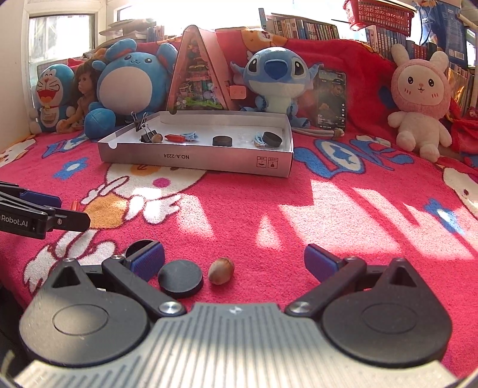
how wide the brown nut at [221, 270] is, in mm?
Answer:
17mm
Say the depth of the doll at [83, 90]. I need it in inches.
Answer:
19.2in
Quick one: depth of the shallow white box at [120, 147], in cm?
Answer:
30.0cm
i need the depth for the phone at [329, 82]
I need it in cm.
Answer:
47.3cm
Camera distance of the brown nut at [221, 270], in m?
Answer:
0.148m
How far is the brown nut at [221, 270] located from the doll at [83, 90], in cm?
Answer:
65.1cm
